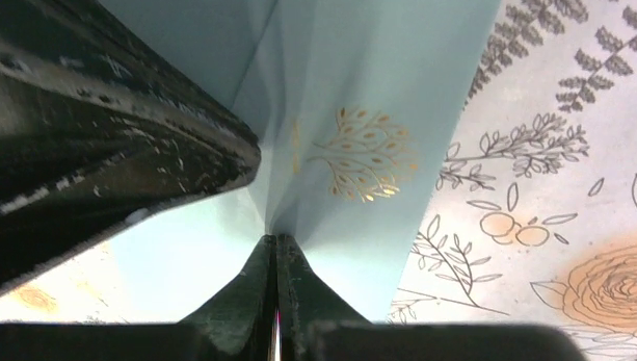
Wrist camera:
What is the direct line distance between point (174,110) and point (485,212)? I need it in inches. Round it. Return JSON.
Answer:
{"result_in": 4}
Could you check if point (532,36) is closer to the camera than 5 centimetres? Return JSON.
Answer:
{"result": false}
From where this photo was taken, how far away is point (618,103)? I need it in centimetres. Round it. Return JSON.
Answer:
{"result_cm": 10}
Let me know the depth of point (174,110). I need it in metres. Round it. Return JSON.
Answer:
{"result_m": 0.08}
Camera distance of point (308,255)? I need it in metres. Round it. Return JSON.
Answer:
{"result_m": 0.15}
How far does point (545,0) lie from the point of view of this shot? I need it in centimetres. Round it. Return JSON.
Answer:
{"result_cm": 9}
